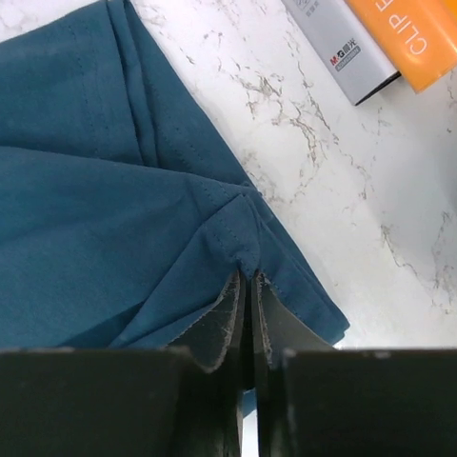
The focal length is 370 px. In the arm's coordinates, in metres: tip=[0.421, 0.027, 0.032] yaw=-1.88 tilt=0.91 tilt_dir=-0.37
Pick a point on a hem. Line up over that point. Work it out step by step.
Hem: pixel (228, 223)
Spot straight below the gripper: (246, 277)
Error right in the picture ≈ -0.009 m
Error up in the picture ≈ 0.024 m
Picture right, in the arm's axes = (cos(yaw), sin(yaw)) = (cos(-1.88), sin(-1.88)) = (-0.304, -0.953)
Picture up, in the arm's axes = (-sin(yaw), cos(yaw)) = (0.953, -0.304)
Move = error right · picture right + error up · picture up = -0.009 · (-0.304, -0.953) + 0.024 · (0.953, -0.304) = (0.026, 0.001) m
Goal = tip + move = (0.421, 0.027) + (0.026, 0.001) = (0.447, 0.028) m
Distance to move = √(0.026² + 0.001²) = 0.026 m
Lined up before the move (within 0.02 m)? 0.026 ≥ 0.02, so no
